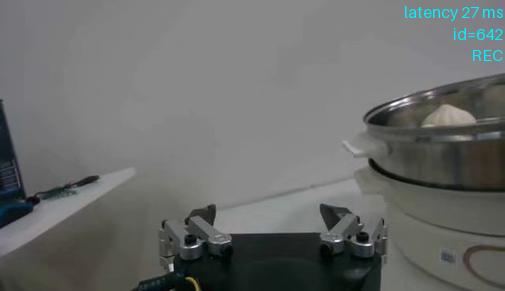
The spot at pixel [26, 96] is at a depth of 74.5 cm.
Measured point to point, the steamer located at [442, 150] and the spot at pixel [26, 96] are 99.4 cm apart.
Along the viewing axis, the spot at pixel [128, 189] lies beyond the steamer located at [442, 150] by 51.4 cm.
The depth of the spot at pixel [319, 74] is 67.8 cm.
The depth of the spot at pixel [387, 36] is 64.7 cm.
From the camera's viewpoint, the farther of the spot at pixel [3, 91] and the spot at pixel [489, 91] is the spot at pixel [3, 91].
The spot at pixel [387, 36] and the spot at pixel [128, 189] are 84.0 cm apart.
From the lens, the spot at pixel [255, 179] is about 75.2 cm away.
